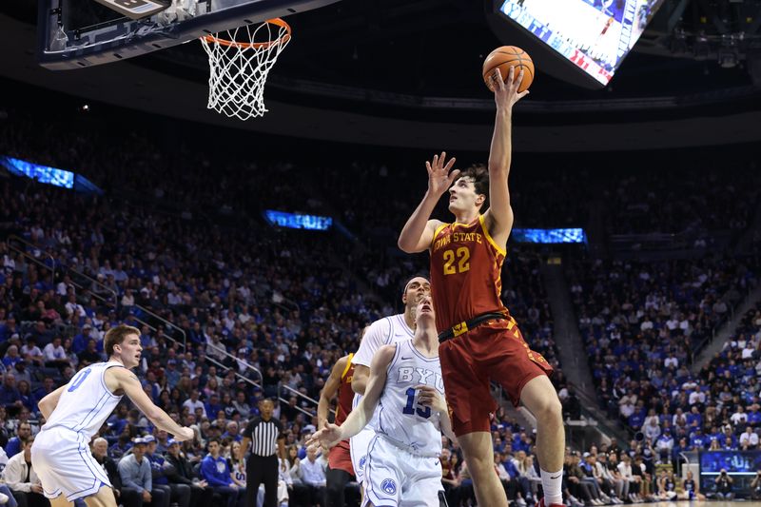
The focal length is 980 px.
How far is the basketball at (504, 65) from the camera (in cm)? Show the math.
Edge pixels: (482, 69), (534, 68)
Real size ≈ 31.0 cm
Apparent size = √((534 − 482)² + (69 − 68)²) = 52 px
Distance = focal length × real size ÷ apparent size = 980 × 31.0 ÷ 52 = 584.2 cm
